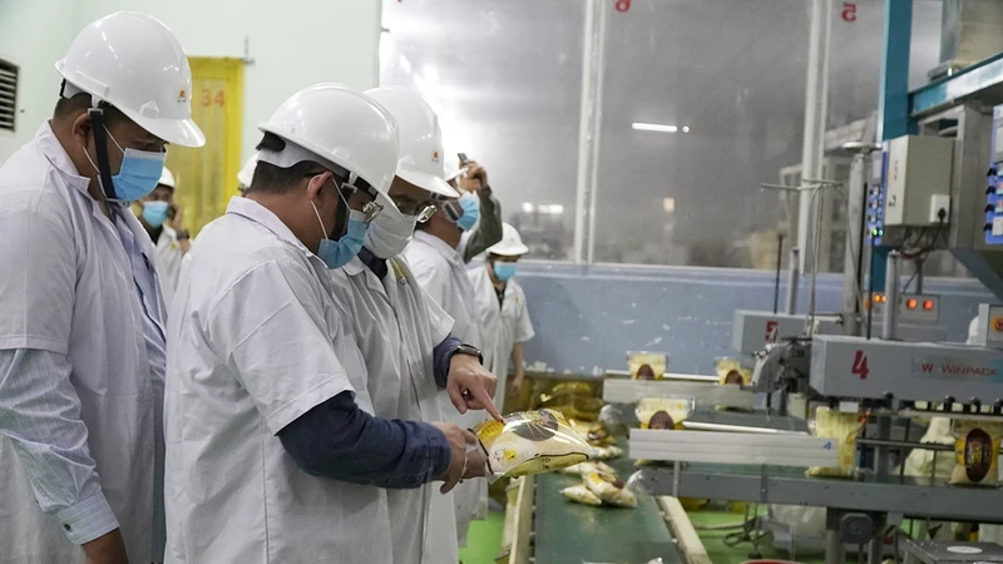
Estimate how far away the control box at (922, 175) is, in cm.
365.4
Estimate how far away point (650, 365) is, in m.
5.191
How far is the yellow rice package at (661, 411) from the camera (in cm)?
377.5
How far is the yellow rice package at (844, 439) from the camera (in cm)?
335.2
